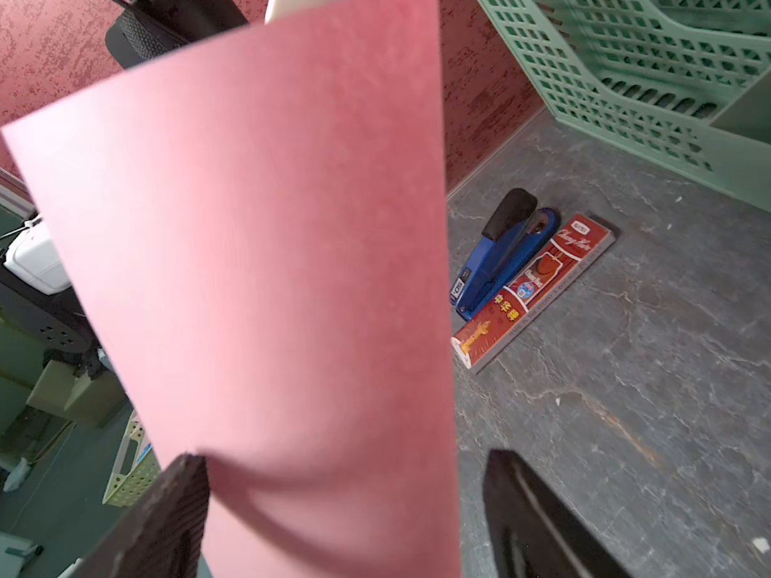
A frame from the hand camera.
the paper at pixel [235, 181] in-plane end effector correction: Left by 0.7 in, then up by 2.6 in
the blue stapler sideways distance from gripper: Right by 7.8 in
the blue stapler along-axis offset from the gripper tips: 14.6 in
axial distance tip to the red box at pixel [581, 241]: 13.0 in
the red box at pixel [581, 241] sideways distance from gripper: Right by 9.7 in
